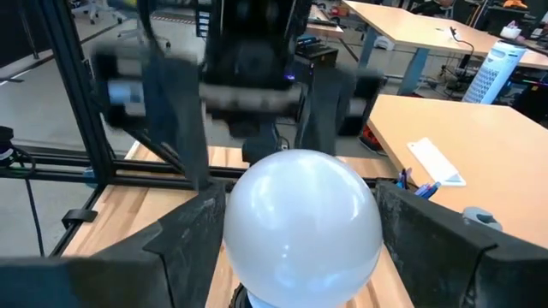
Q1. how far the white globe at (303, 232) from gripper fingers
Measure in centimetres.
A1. 1.8 centimetres

